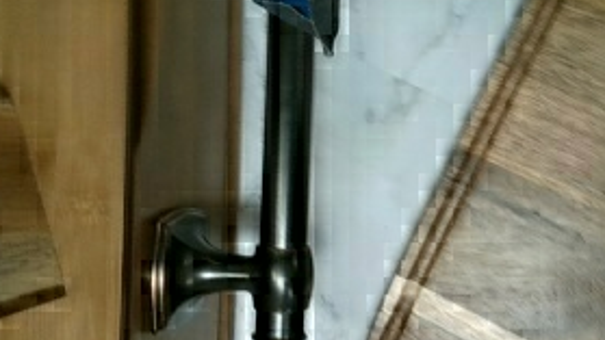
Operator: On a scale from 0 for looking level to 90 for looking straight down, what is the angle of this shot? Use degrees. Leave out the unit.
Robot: 76
